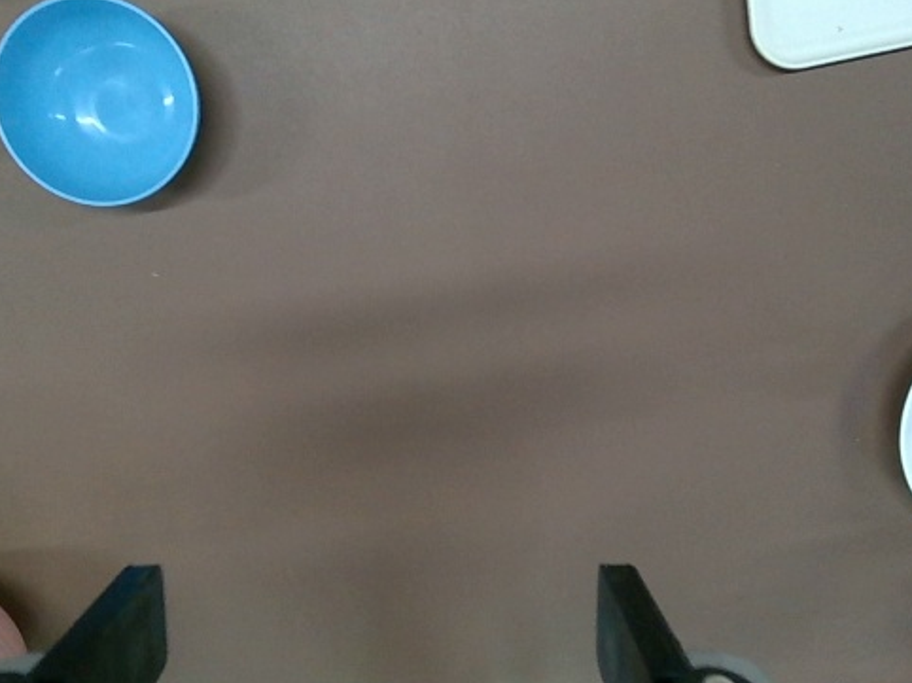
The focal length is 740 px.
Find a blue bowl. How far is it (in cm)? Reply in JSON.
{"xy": [93, 87], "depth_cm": 51.4}
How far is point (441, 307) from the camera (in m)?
0.563
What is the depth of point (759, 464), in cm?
59.6
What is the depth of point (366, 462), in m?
0.591
